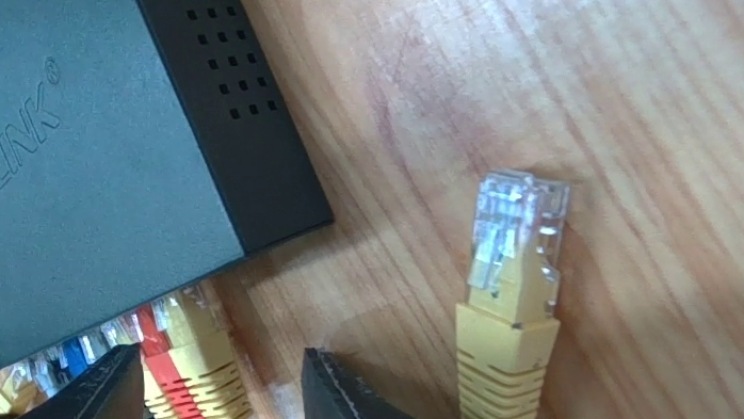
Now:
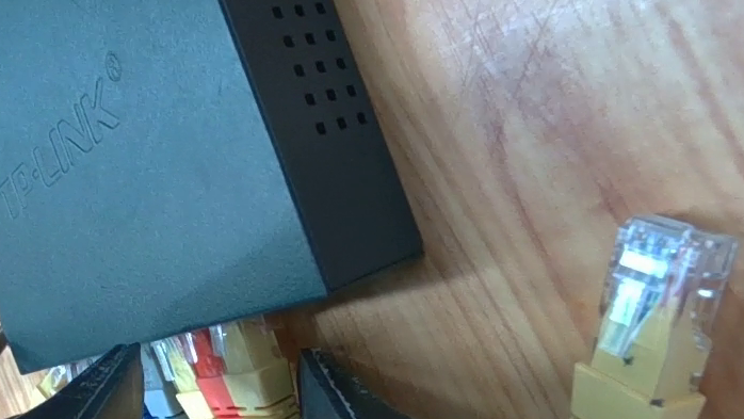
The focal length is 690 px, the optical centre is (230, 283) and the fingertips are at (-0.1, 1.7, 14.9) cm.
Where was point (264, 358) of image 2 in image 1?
[203, 329]
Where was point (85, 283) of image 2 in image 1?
[37, 277]
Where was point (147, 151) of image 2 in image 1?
[86, 146]
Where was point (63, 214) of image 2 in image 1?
[14, 214]
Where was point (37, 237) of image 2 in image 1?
out of view
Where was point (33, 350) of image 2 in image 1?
out of view
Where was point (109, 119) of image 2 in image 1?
[51, 120]
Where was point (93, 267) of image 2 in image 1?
[45, 260]
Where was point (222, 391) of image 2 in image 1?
[168, 366]
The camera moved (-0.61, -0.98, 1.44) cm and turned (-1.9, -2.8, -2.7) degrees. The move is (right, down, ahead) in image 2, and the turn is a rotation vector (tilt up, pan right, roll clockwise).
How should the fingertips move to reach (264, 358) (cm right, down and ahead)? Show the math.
In image 1: (203, 329)
Lens distortion: small
Without the rotation = (203, 329) rotated by (1.9, 2.8, 2.7) degrees = (235, 306)
Disparity in y = 306 - 358 = -52 px
Pixels from centre = 306 - 283 = 23 px
Depth = (focal length * move down - pixels from centre * move ahead) / disparity = (690 * (-0.98) - 23 * 1.44) / (-52) = (-676.2 - 33.12) / (-52) = -709.32 / (-52) = 13.6 cm
Right of the camera = (x - centre x) * depth / focal length = (264 - 230) * 13.6 / 690 = 0.7 cm
Down from the camera = (y - centre y) * depth / focal length = (358 - 283) * 13.6 / 690 = 1.5 cm
From the fingertips = (right, down, depth) - fingertips = (0.7, 1.5, 13.6) - (-0.1, 1.7, 14.9) = (0.8, -0.2, -1.3) cm
If I closed now, would that point be between the fingertips? maybe
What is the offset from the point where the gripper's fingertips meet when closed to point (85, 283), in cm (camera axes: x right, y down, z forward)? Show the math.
In image 1: (37, 277)
Lens distortion: small
Without the rotation = (37, 277) rotated by (1.9, 2.8, 2.7) degrees = (74, 246)
Disparity in y = 246 - 283 = -37 px
Pixels from centre = 246 - 283 = -37 px
Depth = (focal length * move down - pixels from centre * move ahead) / disparity = (690 * (-0.98) - (-37) * 1.44) / (-37) = (-676.2 - (-53.28)) / (-37) = -622.92 / (-37) = 16.8 cm
Right of the camera = (x - centre x) * depth / focal length = (85 - 230) * 16.8 / 690 = -3.5 cm
Down from the camera = (y - centre y) * depth / focal length = (283 - 283) * 16.8 / 690 = 0.0 cm
From the fingertips = (right, down, depth) - fingertips = (-3.5, 0.0, 16.8) - (-0.1, 1.7, 14.9) = (-3.4, -1.7, 1.9) cm
If I closed now, would that point be between the fingertips? no
